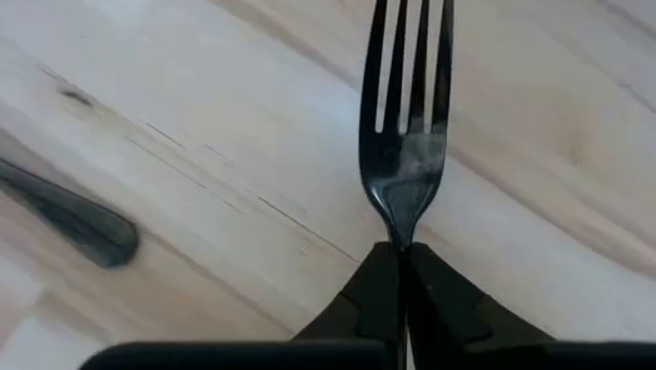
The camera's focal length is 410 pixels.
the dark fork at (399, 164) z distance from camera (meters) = 0.11
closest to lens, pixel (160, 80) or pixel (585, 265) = pixel (585, 265)
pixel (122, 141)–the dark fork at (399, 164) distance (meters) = 0.10
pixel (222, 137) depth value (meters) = 0.14
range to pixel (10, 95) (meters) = 0.15
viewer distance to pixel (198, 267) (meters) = 0.14
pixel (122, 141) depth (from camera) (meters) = 0.14
